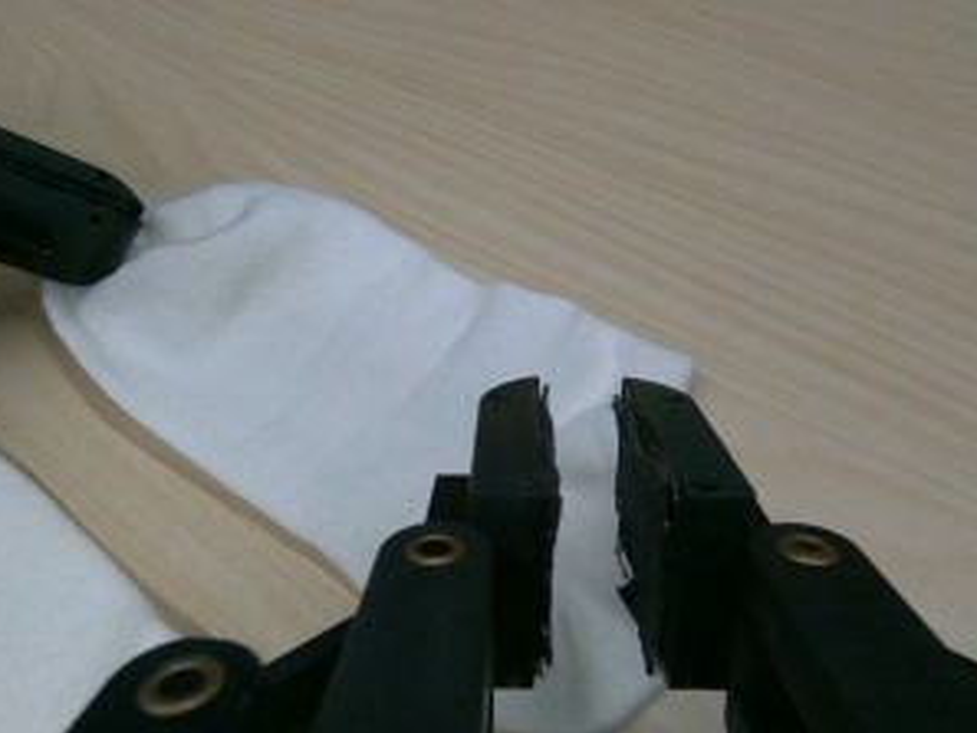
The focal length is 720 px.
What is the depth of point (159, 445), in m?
0.163
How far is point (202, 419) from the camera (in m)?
0.167
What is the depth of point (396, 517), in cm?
15.2
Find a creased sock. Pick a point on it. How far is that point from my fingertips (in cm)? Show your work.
Where the fingertips would meet: pixel (575, 435), depth ≈ 11.2 cm
Creased sock: pixel (284, 336), depth ≈ 18.1 cm
Forward = object depth - fingertip depth = 18.1 - 11.2 = 6.9 cm
Right of the fingertips ≈ -6.8 cm
Down from the fingertips ≈ -2.1 cm
Total distance = √(forward² + right² + down²) = √(6.9² + (-6.8)² + (-2.1)²) = 9.9 cm
